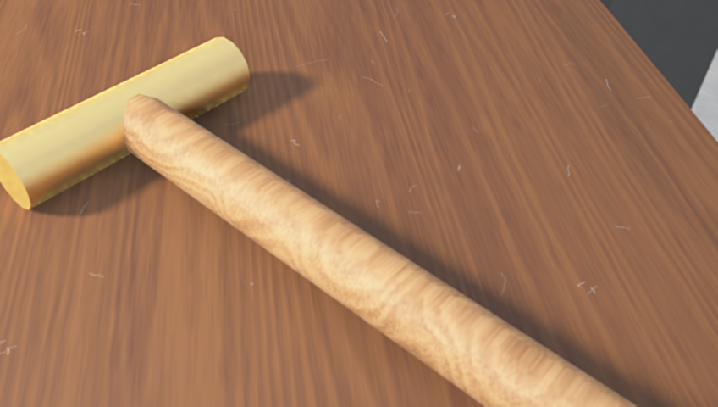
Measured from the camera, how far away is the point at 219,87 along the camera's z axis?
1.025 ft

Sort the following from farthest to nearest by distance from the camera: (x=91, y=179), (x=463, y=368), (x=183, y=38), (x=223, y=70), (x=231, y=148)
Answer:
(x=183, y=38)
(x=223, y=70)
(x=91, y=179)
(x=231, y=148)
(x=463, y=368)

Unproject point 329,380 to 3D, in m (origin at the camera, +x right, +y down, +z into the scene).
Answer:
(-0.009, 0.056, 0.224)

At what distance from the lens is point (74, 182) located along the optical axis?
27.9cm

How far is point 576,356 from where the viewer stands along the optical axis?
0.768ft

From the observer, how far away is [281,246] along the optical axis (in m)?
0.243

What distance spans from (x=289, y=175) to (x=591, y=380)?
147 millimetres

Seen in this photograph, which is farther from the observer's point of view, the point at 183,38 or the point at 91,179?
the point at 183,38

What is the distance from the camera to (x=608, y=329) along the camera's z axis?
0.796ft

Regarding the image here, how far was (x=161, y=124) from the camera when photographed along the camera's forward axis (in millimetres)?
276

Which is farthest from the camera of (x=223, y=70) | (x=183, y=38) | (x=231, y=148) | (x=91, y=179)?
(x=183, y=38)

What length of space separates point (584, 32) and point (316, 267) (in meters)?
0.237

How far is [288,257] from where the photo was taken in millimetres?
243

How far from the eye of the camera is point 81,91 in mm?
332

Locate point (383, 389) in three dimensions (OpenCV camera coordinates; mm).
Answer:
(8, 58, 222)

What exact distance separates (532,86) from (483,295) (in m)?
0.140

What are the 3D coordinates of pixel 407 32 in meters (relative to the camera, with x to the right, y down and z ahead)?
(0.026, -0.092, 0.383)

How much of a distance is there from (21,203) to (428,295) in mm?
164

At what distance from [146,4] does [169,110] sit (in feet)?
0.459

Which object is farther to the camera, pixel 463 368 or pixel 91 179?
pixel 91 179

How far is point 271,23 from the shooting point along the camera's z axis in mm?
385

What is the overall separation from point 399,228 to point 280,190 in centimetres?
5.2

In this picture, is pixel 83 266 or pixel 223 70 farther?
pixel 223 70
